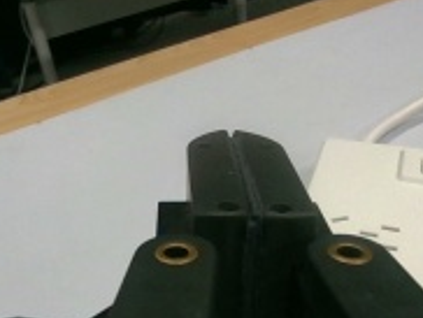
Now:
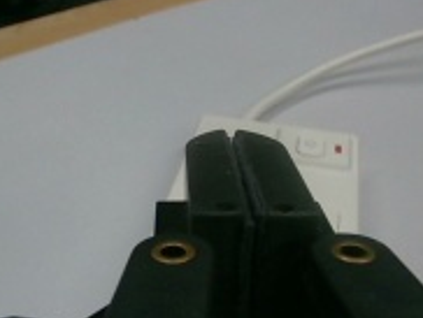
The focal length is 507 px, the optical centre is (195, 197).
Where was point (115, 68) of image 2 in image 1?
[234, 95]
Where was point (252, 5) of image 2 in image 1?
[363, 31]
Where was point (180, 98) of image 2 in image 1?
[298, 122]
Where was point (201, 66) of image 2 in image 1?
[316, 91]
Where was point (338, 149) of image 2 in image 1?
out of view
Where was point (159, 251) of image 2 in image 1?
on the gripper
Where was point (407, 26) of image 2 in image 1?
out of view
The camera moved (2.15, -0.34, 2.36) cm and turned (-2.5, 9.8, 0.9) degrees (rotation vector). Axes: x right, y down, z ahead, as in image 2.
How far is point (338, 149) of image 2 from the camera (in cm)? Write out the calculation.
Match in image 1: out of view, so can't triangulate
Estimated depth ≈ 25.2 cm
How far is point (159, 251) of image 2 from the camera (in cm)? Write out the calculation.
Match in image 1: it moves with the camera, so can't triangulate
Estimated depth ≈ 7.9 cm
